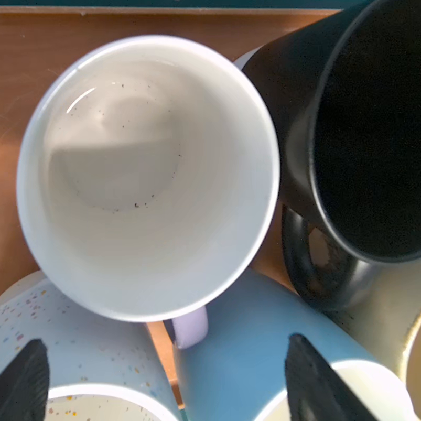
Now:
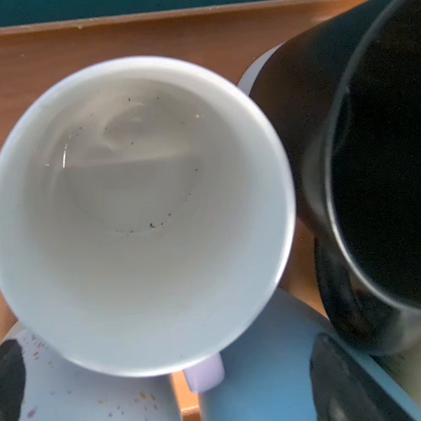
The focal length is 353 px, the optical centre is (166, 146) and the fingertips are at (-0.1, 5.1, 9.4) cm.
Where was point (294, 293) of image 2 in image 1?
[263, 271]
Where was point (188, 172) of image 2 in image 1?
[172, 157]
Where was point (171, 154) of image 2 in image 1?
[158, 140]
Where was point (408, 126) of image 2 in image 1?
[360, 123]
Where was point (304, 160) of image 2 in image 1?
[288, 140]
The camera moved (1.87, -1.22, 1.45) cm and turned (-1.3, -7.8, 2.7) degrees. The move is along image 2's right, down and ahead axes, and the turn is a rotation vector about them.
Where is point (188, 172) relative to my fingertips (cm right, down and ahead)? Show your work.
In image 1: (172, 157)
Lens distortion: small
Corrected for the turn = (172, 157) rotated by (1.3, 7.8, -2.7) degrees = (221, 148)
Disparity in x = 221 − 188 = 33 px
Pixels from centre = 221 − 166 = 55 px
Depth = (focal length × move right − pixels from centre × move ahead) / disparity = (353 × 1.87 − 55 × 1.45) / 33 = (660.11 − 79.75) / 33 = 580.36 / 33 = 17.6 cm
Right of the camera = (x − centre x) × depth / focal length = (188 − 166) × 17.6 / 353 = 1.1 cm
Down from the camera = (y − centre y) × depth / focal length = (172 − 146) × 17.6 / 353 = 1.3 cm
From the fingertips = (right, down, depth) − fingertips = (1.1, 1.3, 17.6) − (-0.1, 5.1, 9.4) = (1.2, -3.8, 8.2) cm
Between the fingers? no
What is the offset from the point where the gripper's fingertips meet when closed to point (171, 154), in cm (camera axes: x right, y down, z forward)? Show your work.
In image 1: (158, 140)
Lens distortion: small
Corrected for the turn = (158, 140) rotated by (1.3, 7.8, -2.7) degrees = (206, 131)
Disparity in x = 206 − 171 = 35 px
Pixels from centre = 206 − 166 = 40 px
Depth = (focal length × move right − pixels from centre × move ahead) / disparity = (353 × 1.87 − 40 × 1.45) / 35 = (660.11 − 58) / 35 = 602.11 / 35 = 17.2 cm
Right of the camera = (x − centre x) × depth / focal length = (171 − 166) × 17.2 / 353 = 0.2 cm
Down from the camera = (y − centre y) × depth / focal length = (154 − 146) × 17.2 / 353 = 0.4 cm
From the fingertips = (right, down, depth) − fingertips = (0.2, 0.4, 17.2) − (-0.1, 5.1, 9.4) = (0.3, -4.7, 7.8) cm
Between the fingers? no
